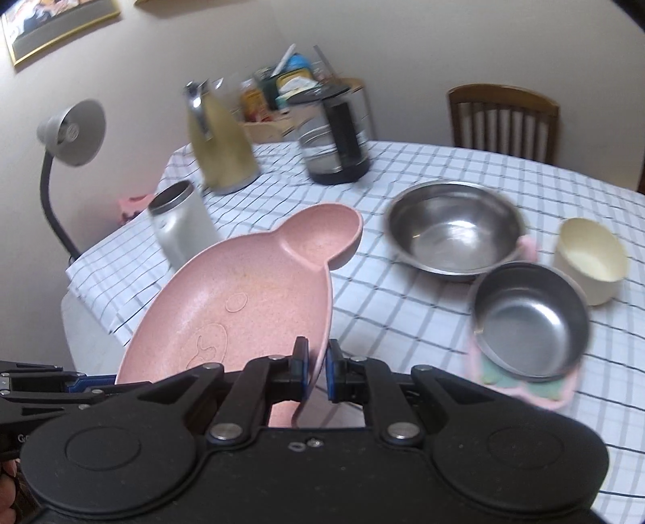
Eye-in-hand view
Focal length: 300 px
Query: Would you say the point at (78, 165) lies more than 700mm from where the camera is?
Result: no
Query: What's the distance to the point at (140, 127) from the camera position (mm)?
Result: ~770mm
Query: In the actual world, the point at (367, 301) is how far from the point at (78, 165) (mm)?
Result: ~599mm
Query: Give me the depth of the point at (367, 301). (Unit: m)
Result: ~0.353m
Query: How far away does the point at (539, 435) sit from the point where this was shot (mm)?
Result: ~45mm
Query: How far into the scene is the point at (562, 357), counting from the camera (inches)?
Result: ~7.6in
